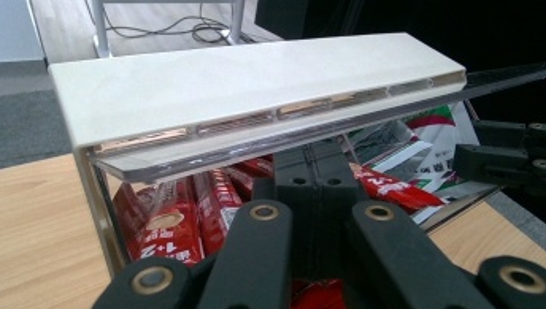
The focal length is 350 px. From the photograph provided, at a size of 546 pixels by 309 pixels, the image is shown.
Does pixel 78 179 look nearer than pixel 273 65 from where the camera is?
No

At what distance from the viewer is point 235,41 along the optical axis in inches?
81.87

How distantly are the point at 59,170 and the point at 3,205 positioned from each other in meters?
0.068

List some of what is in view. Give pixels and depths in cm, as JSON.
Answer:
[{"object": "lid", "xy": [245, 83], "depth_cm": 18.5}, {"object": "red sachets", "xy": [181, 219], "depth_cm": 14.9}]

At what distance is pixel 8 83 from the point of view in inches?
57.45

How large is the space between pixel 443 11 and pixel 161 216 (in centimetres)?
136.5

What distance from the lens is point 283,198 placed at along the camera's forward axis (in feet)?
0.298

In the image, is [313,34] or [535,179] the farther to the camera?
[313,34]

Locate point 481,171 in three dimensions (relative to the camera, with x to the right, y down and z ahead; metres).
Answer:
(0.134, 0.011, 0.217)

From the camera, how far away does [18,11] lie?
1.398 meters

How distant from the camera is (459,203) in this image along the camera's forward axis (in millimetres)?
222

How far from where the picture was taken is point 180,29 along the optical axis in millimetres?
2168

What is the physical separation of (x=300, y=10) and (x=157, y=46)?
2.756 feet

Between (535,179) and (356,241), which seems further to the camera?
(535,179)

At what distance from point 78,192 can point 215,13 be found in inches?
89.56

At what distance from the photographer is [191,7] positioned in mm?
2441

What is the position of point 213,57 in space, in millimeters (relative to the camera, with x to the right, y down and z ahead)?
(-34, -55, 199)

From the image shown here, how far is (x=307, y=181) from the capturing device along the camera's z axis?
0.303ft
